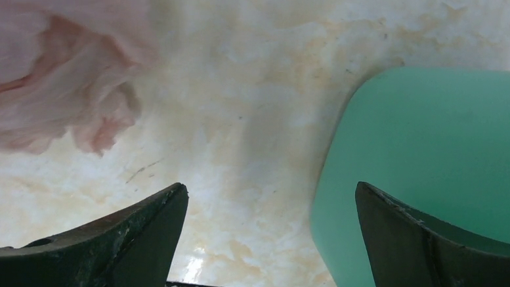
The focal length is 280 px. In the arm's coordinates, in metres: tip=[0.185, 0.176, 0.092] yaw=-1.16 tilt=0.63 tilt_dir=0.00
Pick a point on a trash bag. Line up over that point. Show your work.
Trash bag: pixel (78, 36)
Spot straight below the gripper: (243, 145)
Gap right in the image: about -0.074 m
Gap up in the image: about 0.071 m
Image right, in the arm's axes = (cos(yaw), sin(yaw)) = (cos(-1.16), sin(-1.16)) = (0.399, -0.917)
Image up, in the arm's axes = (-sin(yaw), cos(yaw)) = (0.917, 0.399)
Move = gap right * image right + gap up * image up = -0.074 * (0.399, -0.917) + 0.071 * (0.917, 0.399) = (0.036, 0.096) m
Target = tip + move = (0.185, 0.176) + (0.036, 0.096) = (0.221, 0.272) m
Length of the move = sqrt(0.036^2 + 0.096^2) = 0.103 m
Lined up before the move (within 0.02 m)? 0.103 >= 0.02, so no
